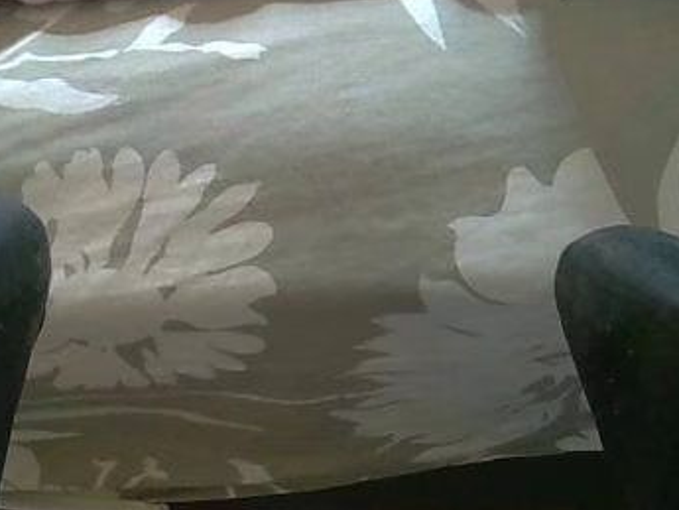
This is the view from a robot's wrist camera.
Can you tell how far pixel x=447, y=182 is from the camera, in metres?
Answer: 0.224 m
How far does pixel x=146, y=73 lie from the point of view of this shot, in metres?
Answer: 0.226 m
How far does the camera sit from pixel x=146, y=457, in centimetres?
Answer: 33.5 cm
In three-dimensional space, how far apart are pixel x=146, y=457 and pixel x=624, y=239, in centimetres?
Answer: 27.9 cm
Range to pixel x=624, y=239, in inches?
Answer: 3.9 in
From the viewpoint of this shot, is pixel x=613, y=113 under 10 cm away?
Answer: no
